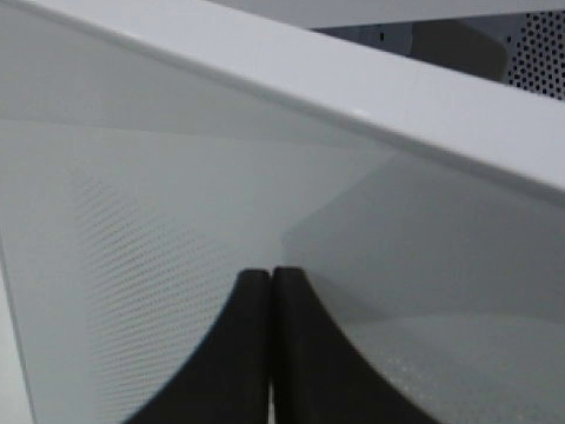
<question>Is the surface at (427, 315) or is the surface at (181, 300) the farther one from the camera?</question>
<answer>surface at (181, 300)</answer>
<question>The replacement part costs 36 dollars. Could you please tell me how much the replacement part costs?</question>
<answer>36 dollars</answer>
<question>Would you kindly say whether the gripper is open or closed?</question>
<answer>It is closed.</answer>
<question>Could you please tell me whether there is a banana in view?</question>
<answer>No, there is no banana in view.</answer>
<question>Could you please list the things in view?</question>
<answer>Black gripper fingers, glossy grey surface, white edge, dark perforated panel</answer>
<question>Tell me how far into the scene the surface at (253, 373) sits, measured from the camera. Report lengths in mm. A rough figure will do. Digits only.</question>
<answer>82</answer>
<question>The spot near (191, 209) or the surface at (4, 315), which one's closer?</question>
<answer>spot near (191, 209)</answer>
